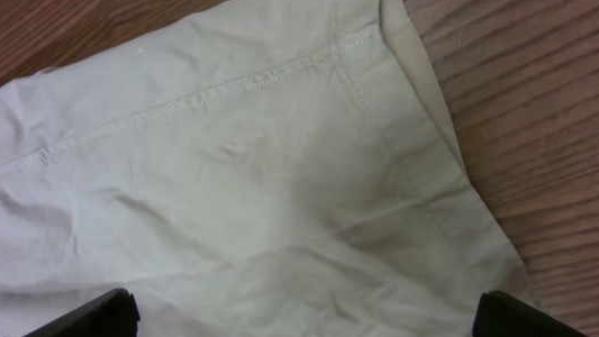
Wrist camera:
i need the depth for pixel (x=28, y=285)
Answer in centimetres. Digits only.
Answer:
29.3
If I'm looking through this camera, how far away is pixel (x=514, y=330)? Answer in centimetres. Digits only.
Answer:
7.7
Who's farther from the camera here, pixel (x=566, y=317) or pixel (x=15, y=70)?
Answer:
pixel (x=15, y=70)
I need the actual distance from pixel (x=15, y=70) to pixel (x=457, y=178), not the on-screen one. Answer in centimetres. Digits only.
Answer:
32.0
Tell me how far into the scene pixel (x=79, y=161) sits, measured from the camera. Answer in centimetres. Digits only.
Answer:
26.3
